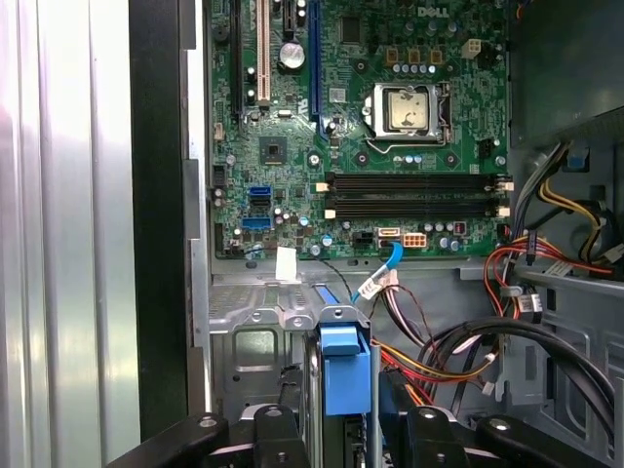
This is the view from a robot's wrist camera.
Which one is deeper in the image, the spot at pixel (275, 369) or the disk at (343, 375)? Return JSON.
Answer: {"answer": "spot at pixel (275, 369)"}
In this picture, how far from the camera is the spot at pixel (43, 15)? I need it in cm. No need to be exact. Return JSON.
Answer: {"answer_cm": 31}
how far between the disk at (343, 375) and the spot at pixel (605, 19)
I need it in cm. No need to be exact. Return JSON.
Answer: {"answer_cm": 26}
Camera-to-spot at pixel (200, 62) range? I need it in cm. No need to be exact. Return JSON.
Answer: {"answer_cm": 16}
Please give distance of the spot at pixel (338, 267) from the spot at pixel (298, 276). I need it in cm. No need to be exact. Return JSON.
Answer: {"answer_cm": 3}
